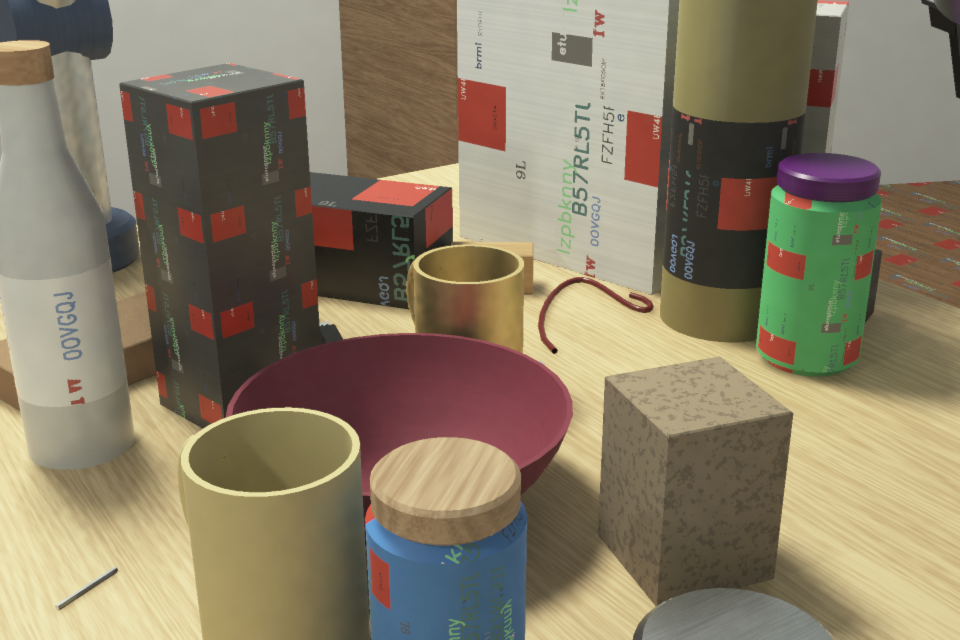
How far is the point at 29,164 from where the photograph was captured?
0.60 meters

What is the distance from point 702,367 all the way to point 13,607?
0.34 metres

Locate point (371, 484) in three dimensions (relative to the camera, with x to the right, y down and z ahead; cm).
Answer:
(-4.1, 6.2, 44.3)

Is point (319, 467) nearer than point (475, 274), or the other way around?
point (319, 467)

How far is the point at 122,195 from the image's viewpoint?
128.32 inches

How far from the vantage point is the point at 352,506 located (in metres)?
0.47

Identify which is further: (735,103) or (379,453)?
(735,103)

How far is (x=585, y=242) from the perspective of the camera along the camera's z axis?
919 millimetres

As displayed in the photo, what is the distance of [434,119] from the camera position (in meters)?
2.88

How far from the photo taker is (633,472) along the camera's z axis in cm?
54.6

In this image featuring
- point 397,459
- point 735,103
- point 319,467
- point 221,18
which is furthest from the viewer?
point 221,18

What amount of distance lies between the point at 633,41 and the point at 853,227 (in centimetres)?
21.8

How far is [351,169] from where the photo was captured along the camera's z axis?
3.31 metres

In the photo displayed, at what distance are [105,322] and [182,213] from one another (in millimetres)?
73

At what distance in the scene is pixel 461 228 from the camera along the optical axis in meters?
1.01

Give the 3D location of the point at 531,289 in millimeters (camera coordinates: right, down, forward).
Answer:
(39, -23, 892)

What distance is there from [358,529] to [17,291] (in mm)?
258
